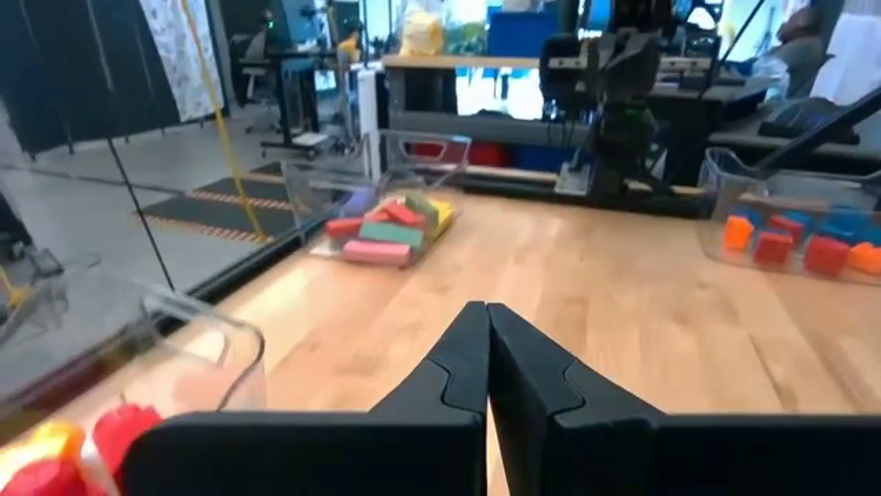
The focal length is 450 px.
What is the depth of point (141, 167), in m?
4.06
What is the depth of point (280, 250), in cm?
53.1
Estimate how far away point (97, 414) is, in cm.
31.4
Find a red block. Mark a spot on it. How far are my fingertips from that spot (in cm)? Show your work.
Where the fingertips would meet: at (485, 330), depth ≈ 11.0 cm
Red block: at (828, 252), depth ≈ 49.2 cm
Forward = object depth - fingertip depth = 49.2 - 11.0 = 38.2 cm
Right of the fingertips ≈ 41.8 cm
Down from the fingertips ≈ -1.9 cm
Straight-line distance = sqrt(forward^2 + right^2 + down^2) = sqrt(38.2^2 + 41.8^2 + (-1.9)^2) = 56.7 cm
